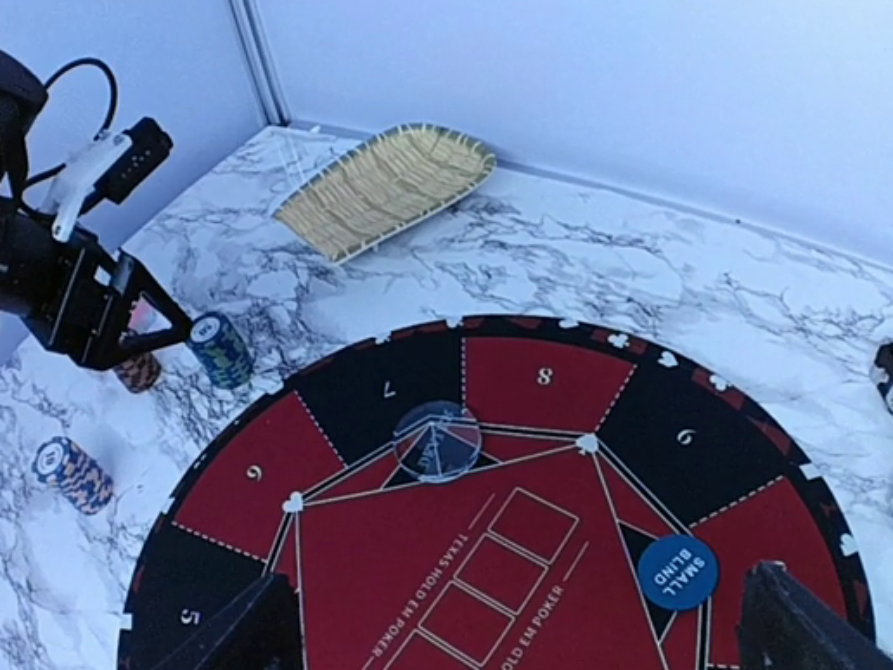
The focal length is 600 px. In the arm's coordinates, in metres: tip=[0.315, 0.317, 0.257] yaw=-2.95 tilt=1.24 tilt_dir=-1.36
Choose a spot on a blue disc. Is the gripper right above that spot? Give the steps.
Blue disc: at (677, 568)
Where the gripper would land: below the image
Error right in the image: about 0.076 m
Error up in the image: about 0.087 m
Image right, in the arm's axes = (cos(yaw), sin(yaw)) = (cos(-2.95), sin(-2.95)) = (-0.982, -0.190)
Image up, in the arm's axes = (-sin(yaw), cos(yaw)) = (0.190, -0.982)
Move = error right * image right + error up * image up = 0.076 * (-0.982, -0.190) + 0.087 * (0.190, -0.982) = (-0.058, -0.100) m
Target = tip + move = (0.315, 0.317) + (-0.058, -0.100) = (0.257, 0.217) m
Distance to move = sqrt((-0.058)^2 + (-0.100)^2) = 0.116 m
Lined up (within 0.02 m)? 0.116 >= 0.02, so no
